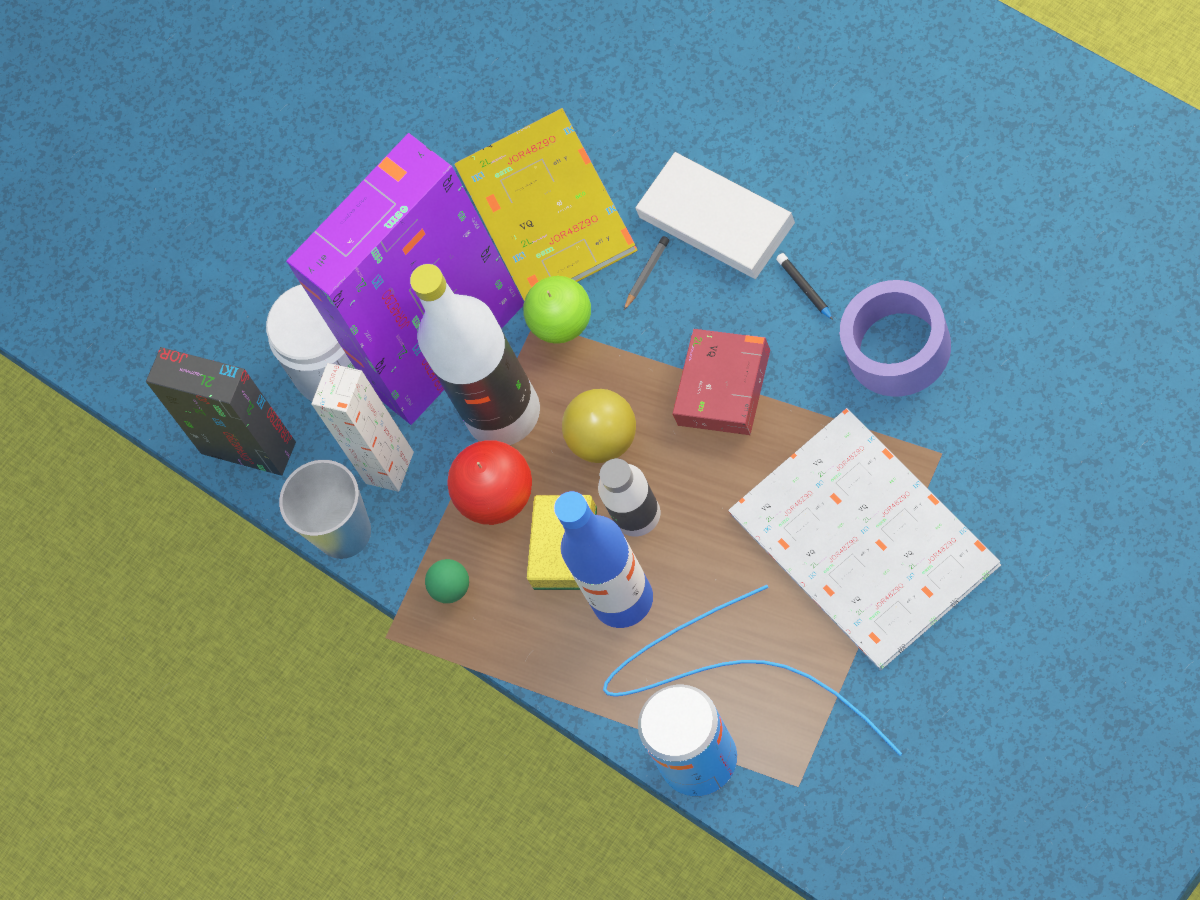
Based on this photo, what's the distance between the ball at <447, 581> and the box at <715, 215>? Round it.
0.5 metres
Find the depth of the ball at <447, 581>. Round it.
3.7 metres
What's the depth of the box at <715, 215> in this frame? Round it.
3.8 metres
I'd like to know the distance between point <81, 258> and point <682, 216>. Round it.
0.6 metres
